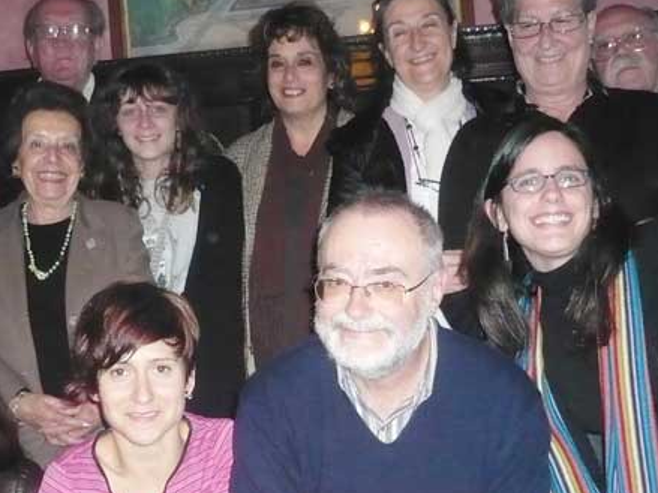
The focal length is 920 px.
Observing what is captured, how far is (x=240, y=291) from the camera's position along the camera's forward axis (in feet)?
10.3

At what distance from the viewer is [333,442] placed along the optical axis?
6.53 ft

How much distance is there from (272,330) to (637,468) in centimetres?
138

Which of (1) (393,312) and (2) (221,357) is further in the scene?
(2) (221,357)

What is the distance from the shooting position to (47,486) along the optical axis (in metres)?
2.11

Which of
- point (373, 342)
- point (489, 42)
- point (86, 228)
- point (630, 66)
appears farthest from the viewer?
point (489, 42)

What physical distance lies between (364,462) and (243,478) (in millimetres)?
278

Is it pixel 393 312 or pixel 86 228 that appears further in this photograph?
pixel 86 228

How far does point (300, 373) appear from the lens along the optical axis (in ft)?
6.82

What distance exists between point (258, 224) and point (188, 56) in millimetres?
2134

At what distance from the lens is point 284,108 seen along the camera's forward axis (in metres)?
3.25

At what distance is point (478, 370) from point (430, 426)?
169mm

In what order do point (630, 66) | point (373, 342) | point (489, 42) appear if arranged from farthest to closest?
1. point (489, 42)
2. point (630, 66)
3. point (373, 342)

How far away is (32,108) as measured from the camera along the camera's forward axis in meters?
2.87

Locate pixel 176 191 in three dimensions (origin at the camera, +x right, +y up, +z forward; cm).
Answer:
(-52, 19, 309)

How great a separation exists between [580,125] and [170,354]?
54.9 inches

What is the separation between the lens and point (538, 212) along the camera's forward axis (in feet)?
7.33

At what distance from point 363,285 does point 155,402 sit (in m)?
0.57

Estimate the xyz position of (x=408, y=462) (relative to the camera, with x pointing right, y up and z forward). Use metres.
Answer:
(0.17, -0.45, 1.96)

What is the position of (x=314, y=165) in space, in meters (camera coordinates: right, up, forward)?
(-0.05, 0.28, 3.22)

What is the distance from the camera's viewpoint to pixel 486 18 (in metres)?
5.06

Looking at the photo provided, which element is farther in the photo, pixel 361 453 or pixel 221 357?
pixel 221 357

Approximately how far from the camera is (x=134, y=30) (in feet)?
17.3
